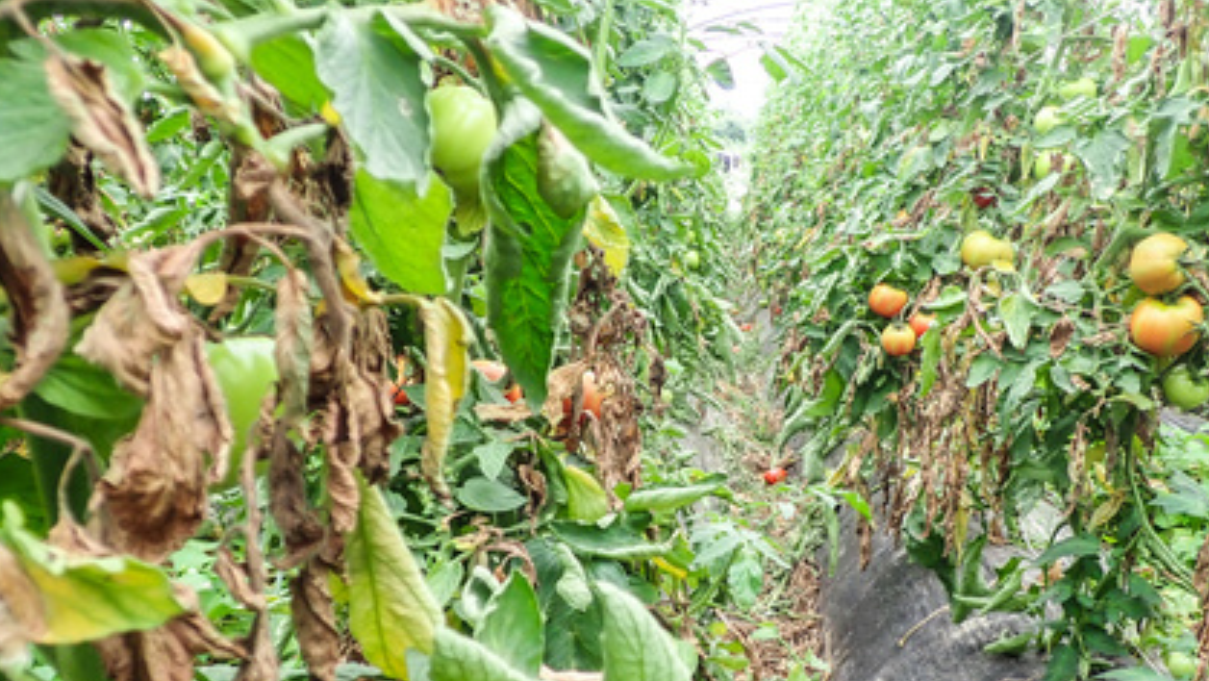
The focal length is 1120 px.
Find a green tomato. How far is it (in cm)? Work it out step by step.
Location: (243, 388)
Opposite edges: (232, 486), (246, 336)
Apparent span = sqrt((246 - 232)^2 + (486 - 336)^2) = 151 px
Actual span ≈ 5.8 cm
Distance from the camera = focal length * actual span / apparent span = 1120 * 5.8 / 151 = 43.0 cm
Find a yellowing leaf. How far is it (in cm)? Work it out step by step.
Location: (388, 590)
Opposite edges: (365, 483), (405, 679)
Apparent span = sqrt((405 - 365)^2 + (679 - 483)^2) = 200 px
Actual span ≈ 9.0 cm
Distance from the camera = focal length * actual span / apparent span = 1120 * 9.0 / 200 = 50.4 cm
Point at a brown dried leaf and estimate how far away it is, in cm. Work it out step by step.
Location: (168, 457)
Opposite edges: (137, 555), (194, 327)
Apparent span = sqrt((194 - 137)^2 + (555 - 327)^2) = 235 px
Actual span ≈ 8.0 cm
Distance from the camera = focal length * actual span / apparent span = 1120 * 8.0 / 235 = 38.1 cm
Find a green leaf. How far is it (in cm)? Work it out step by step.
Location: (526, 252)
Opposite edges: (515, 102), (535, 405)
Apparent span = sqrt((535 - 515)^2 + (405 - 102)^2) = 304 px
Actual span ≈ 13.8 cm
Distance from the camera = focal length * actual span / apparent span = 1120 * 13.8 / 304 = 50.8 cm
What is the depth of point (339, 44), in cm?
41.4
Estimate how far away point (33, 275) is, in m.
0.379
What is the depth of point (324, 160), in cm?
49.5
